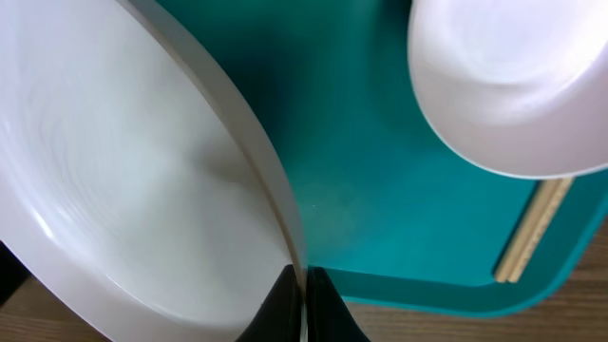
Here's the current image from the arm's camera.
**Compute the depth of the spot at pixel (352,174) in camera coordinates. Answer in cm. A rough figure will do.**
19cm

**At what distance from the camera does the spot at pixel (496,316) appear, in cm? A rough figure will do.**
21cm

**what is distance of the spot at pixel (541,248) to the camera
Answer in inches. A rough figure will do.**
8in

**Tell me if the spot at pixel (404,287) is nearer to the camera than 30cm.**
Yes

